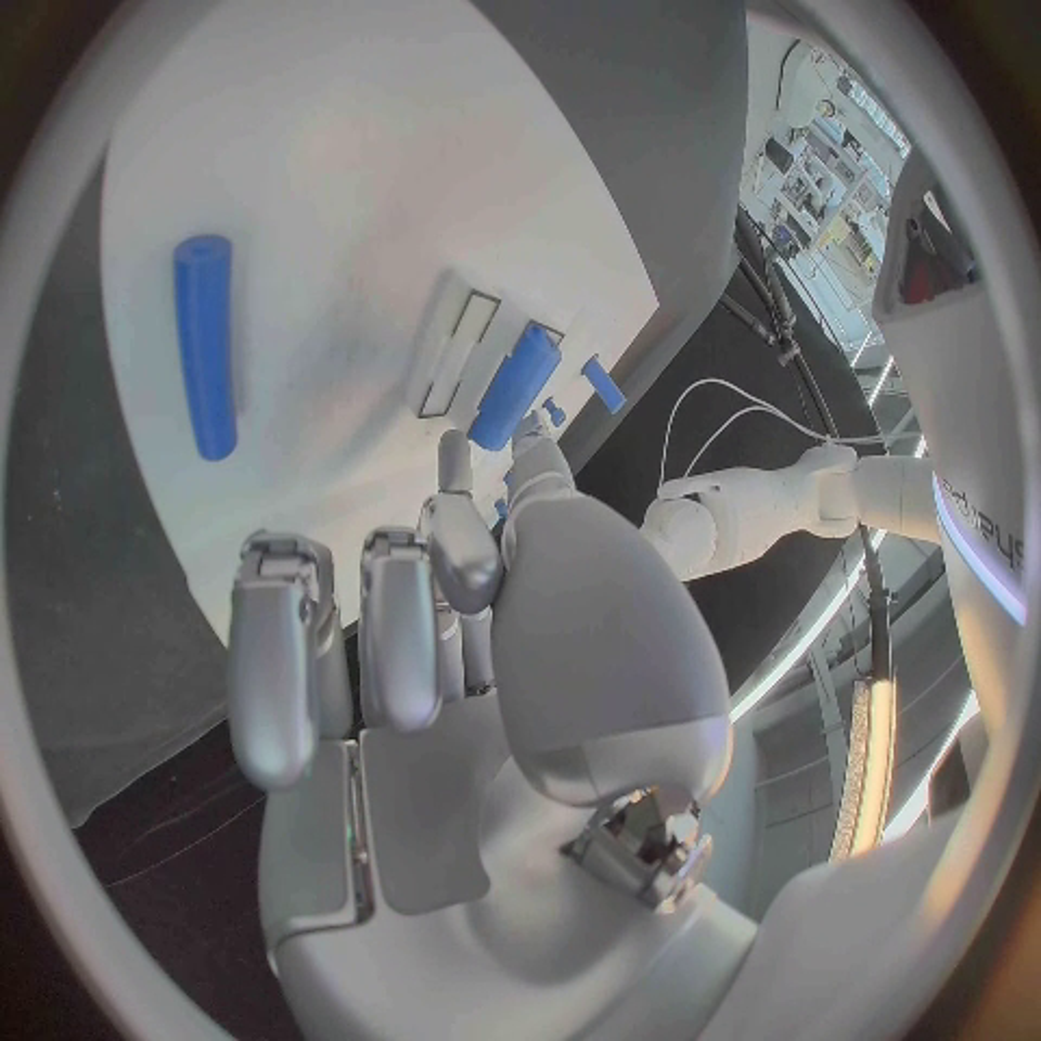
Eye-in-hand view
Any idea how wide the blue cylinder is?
0.02 m.
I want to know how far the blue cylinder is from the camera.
0.14 m.
